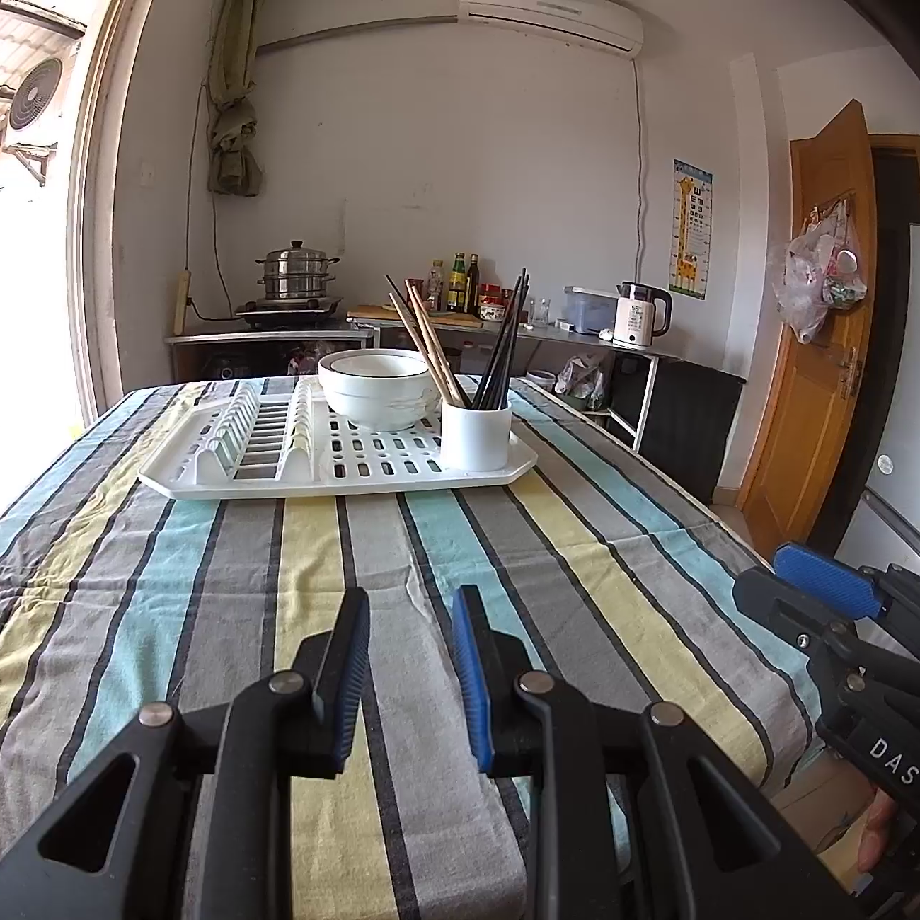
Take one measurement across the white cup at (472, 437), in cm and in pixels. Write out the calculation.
Physical span ≈ 6.5 cm
Opposite edges: (441, 435), (509, 441)
Span in pixels = √((509 - 441)² + (441 - 435)²) = 68 px
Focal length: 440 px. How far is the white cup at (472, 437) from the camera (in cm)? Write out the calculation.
Distance = focal length × physical span / span in pixels = 440 × 6.5 / 68 = 42.1 cm
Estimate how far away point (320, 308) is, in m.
1.326
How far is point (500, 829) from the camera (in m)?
0.135
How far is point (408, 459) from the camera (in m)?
0.436
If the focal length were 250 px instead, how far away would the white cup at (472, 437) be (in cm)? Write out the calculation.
Distance = focal length × physical span / span in pixels = 250 × 6.5 / 68 = 23.9 cm
